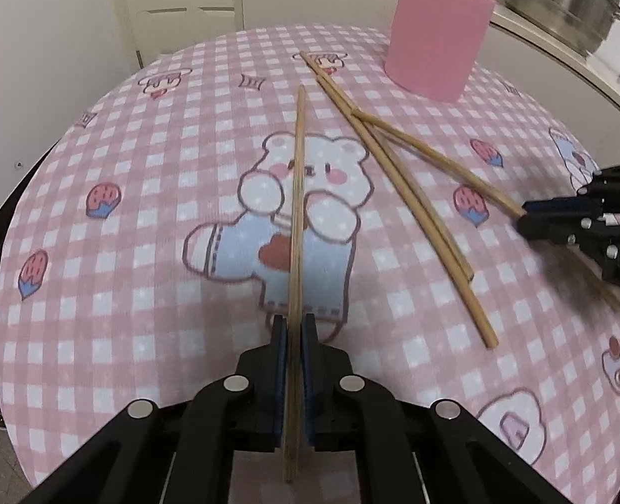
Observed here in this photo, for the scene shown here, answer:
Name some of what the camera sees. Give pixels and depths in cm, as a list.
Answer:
- chopstick (297, 198): 16.6 cm

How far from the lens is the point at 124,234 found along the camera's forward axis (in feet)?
0.486

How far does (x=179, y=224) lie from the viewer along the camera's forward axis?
15.4cm

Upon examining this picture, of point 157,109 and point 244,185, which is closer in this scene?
point 244,185

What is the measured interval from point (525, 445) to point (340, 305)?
125 mm

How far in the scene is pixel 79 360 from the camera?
4.42 inches

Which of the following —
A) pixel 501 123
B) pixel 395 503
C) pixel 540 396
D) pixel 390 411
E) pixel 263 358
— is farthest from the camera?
pixel 501 123

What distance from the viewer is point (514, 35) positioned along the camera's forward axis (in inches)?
12.41

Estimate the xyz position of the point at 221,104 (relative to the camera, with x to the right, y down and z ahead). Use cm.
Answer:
(-6.6, -11.2, 21.0)

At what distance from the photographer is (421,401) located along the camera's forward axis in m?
0.117

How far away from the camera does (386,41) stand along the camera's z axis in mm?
298

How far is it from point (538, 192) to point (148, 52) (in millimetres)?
1661

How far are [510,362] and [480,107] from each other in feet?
0.762

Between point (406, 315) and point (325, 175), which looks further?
point (325, 175)

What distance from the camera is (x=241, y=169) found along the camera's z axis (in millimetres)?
176

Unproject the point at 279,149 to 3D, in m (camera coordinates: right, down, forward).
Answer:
(-0.018, -0.064, 0.186)

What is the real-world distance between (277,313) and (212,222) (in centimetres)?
6.0

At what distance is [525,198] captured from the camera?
0.604 feet
